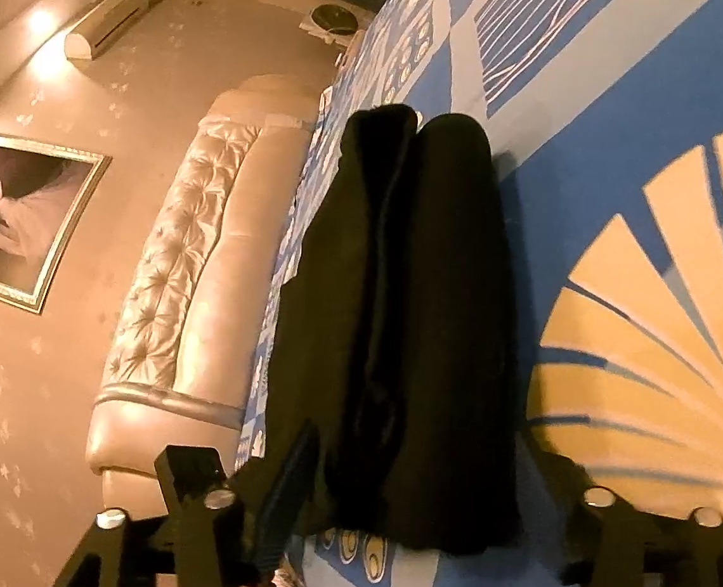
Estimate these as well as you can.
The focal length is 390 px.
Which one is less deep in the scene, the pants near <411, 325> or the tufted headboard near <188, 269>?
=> the pants
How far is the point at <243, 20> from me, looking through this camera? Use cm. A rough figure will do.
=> 225 centimetres
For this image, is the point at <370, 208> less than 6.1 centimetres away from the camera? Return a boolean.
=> false
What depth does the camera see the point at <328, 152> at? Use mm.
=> 1000 millimetres
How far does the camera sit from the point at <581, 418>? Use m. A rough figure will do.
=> 0.09 metres
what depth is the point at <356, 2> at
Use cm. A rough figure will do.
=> 233 centimetres
